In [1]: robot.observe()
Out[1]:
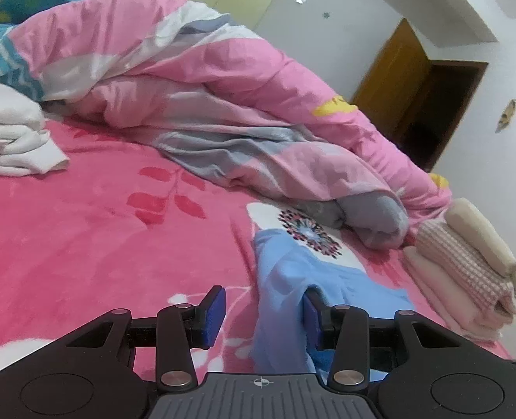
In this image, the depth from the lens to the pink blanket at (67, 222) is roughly 21 centimetres.
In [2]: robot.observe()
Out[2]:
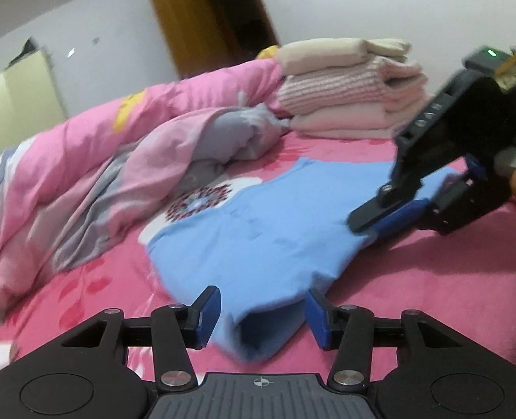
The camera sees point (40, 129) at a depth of 163 centimetres.
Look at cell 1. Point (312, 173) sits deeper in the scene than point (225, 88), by 7 centimetres.
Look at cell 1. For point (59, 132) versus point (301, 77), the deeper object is point (301, 77).
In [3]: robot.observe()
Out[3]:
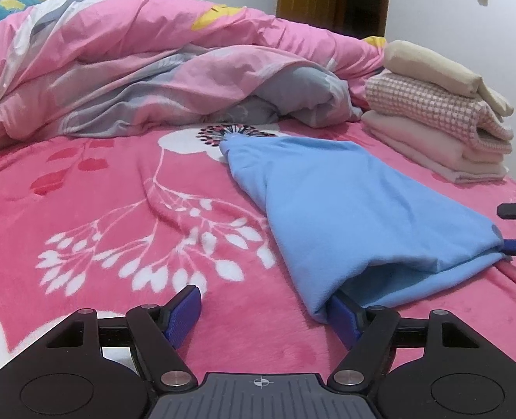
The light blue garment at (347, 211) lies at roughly 20 centimetres from the camera.
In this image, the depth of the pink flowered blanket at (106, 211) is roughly 23 centimetres.
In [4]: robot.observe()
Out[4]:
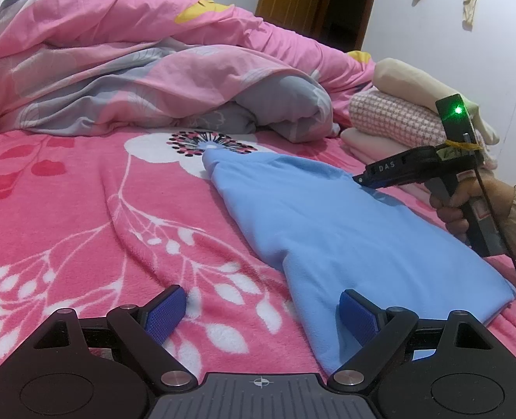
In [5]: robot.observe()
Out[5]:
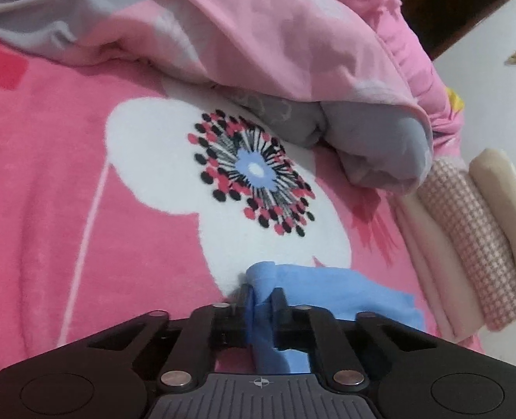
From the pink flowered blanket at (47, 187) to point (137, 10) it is 13 centimetres.
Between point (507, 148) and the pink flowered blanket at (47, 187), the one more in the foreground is the pink flowered blanket at (47, 187).
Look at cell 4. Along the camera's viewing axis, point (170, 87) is 40 centimetres out.
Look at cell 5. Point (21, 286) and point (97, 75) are 16 centimetres apart.
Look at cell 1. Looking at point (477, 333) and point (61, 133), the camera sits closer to point (61, 133).
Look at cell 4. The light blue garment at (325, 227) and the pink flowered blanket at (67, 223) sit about 19 centimetres from each other.
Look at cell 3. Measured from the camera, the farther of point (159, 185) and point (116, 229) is point (159, 185).
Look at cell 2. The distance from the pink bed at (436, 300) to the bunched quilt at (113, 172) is 56 centimetres.
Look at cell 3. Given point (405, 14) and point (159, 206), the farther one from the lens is point (405, 14).
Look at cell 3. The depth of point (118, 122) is 43 centimetres.
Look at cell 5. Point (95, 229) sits 12 centimetres from the camera.
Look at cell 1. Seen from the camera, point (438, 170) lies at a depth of 187 centimetres.
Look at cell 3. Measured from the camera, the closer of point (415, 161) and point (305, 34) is point (415, 161).
